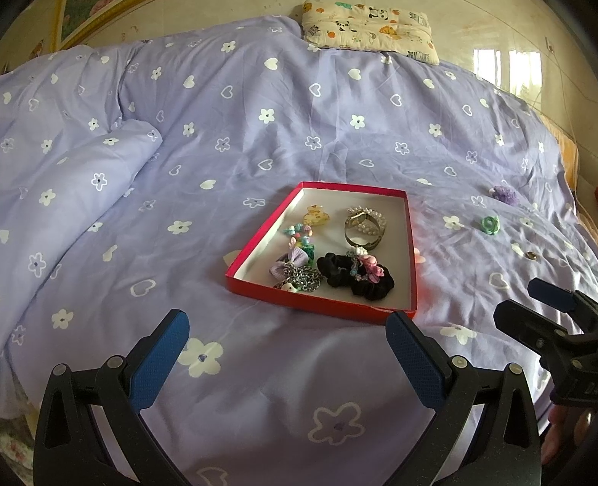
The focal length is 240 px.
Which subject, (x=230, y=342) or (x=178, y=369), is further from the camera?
(x=230, y=342)

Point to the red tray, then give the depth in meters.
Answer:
(410, 237), 0.298 meters

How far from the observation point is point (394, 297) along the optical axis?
245mm

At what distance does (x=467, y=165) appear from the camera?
534mm

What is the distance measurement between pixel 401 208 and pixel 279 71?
462mm

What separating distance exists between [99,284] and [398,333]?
1.234 ft

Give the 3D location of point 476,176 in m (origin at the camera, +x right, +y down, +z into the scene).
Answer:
(0.505, -0.187, 0.504)

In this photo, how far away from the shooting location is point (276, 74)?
1.636ft

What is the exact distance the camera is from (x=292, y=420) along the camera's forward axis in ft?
0.46

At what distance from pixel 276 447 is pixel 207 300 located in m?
0.18

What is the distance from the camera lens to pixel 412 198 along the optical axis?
16.73 inches

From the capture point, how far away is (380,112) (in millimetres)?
556

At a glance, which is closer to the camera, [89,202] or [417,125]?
[89,202]

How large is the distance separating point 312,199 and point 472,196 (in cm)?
37.6

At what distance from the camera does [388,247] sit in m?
0.32

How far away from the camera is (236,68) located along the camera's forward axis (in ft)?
1.60

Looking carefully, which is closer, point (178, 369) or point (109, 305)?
point (178, 369)

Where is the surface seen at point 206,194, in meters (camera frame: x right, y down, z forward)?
(-0.190, -0.100, 0.454)
